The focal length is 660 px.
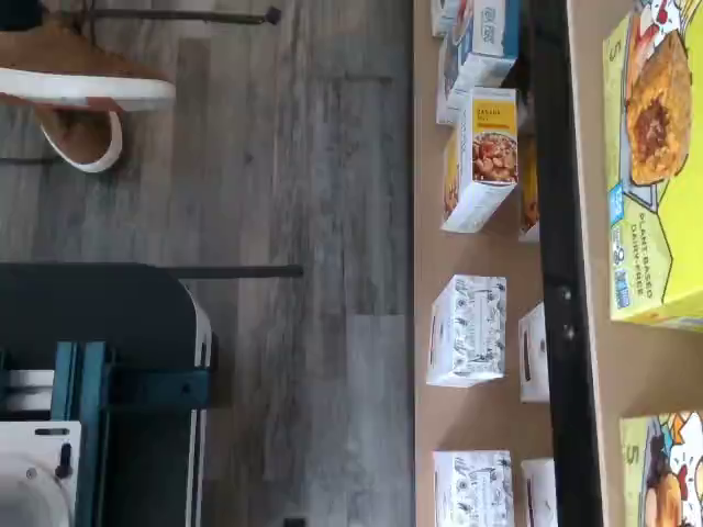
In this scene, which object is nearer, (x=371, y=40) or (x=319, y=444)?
(x=319, y=444)

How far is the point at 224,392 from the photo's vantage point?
1017 mm

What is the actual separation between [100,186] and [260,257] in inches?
11.28

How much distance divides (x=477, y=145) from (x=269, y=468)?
55.8 cm

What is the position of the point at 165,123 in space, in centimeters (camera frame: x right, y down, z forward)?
(-32.6, -25.4, 111.0)

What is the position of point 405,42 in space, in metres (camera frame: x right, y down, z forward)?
(0.081, -0.417, 1.190)

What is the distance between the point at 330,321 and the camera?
104.3 cm

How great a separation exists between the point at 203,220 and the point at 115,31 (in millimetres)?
373

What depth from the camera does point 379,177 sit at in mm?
1108

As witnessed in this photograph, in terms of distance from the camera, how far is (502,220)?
1057 millimetres

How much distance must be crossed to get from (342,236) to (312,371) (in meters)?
0.223

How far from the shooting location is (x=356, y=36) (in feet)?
3.869

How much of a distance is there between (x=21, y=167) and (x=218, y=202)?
325 mm

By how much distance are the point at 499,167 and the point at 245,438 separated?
0.543 meters

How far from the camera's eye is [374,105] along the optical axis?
1.144 meters

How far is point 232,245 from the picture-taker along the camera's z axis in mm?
1065

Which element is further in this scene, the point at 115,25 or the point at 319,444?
the point at 115,25

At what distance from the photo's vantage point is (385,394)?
1018 mm

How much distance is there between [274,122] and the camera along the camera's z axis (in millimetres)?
1119

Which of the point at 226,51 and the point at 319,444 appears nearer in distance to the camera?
the point at 319,444

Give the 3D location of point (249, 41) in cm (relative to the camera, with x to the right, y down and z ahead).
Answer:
(-19.3, -40.8, 115.8)
